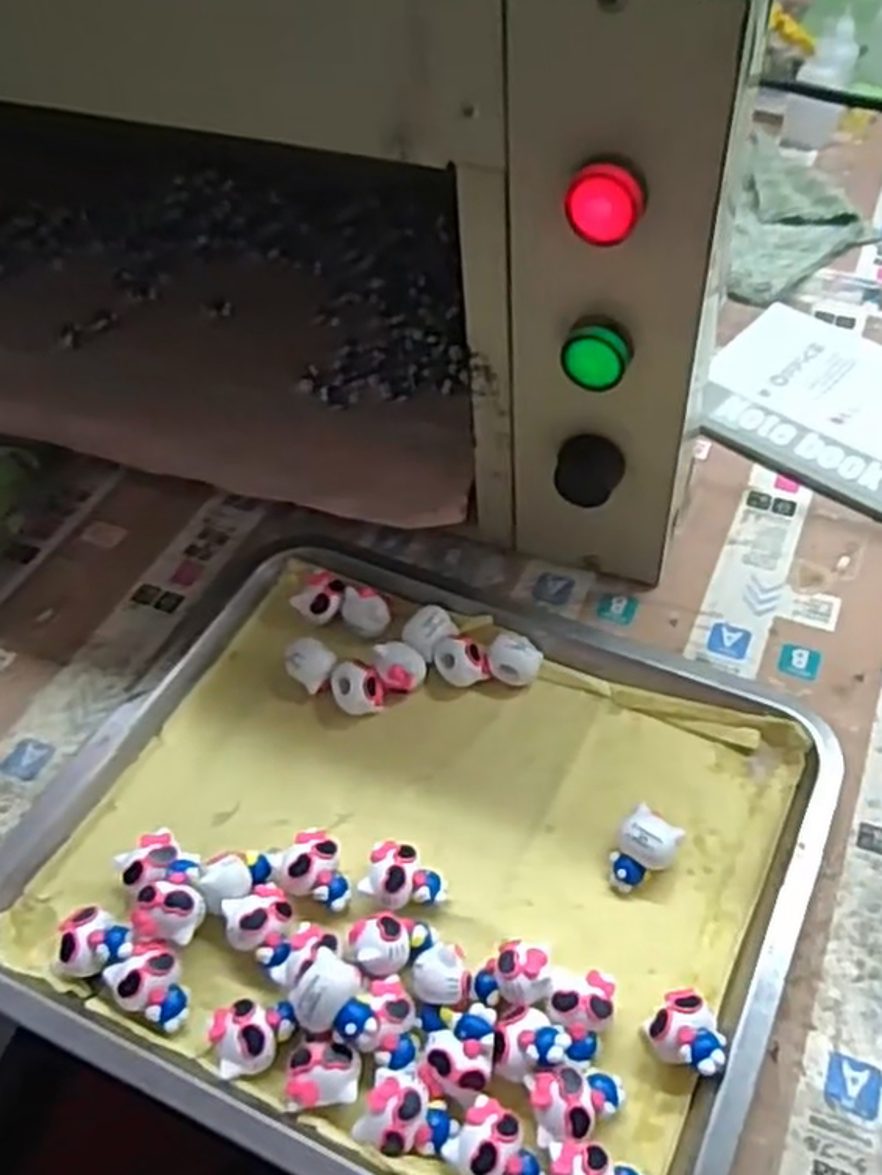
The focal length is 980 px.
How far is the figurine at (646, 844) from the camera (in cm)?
41.2
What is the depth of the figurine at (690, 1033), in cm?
35.9
